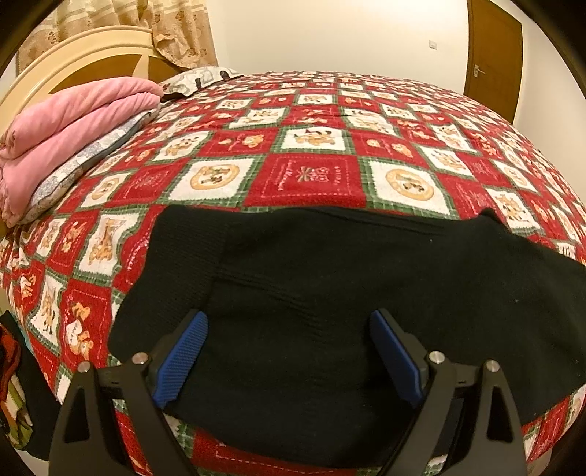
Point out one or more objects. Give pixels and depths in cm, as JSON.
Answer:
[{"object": "black pants", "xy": [329, 286], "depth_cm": 11.0}, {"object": "bed", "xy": [311, 175], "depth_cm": 19.5}]

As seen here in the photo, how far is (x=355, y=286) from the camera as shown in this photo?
0.109m

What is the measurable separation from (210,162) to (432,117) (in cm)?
50.9

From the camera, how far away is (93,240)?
0.576ft

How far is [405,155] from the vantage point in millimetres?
228

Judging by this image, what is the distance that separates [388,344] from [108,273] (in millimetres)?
208

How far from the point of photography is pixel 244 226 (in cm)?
12.0

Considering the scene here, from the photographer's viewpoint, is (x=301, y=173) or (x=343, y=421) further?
(x=301, y=173)

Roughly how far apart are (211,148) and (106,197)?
0.159 meters

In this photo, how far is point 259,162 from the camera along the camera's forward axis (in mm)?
221

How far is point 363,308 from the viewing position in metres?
0.105

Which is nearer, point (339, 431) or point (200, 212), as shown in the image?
point (339, 431)

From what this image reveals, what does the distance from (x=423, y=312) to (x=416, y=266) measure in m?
0.028

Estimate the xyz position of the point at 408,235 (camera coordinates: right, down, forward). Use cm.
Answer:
(7.8, -0.9, 12.8)

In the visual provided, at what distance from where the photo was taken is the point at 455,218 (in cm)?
15.6

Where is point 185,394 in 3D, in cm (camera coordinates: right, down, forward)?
(-4.6, 6.5, 7.9)

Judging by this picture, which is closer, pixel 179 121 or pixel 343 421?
pixel 343 421

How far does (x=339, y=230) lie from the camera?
126 mm
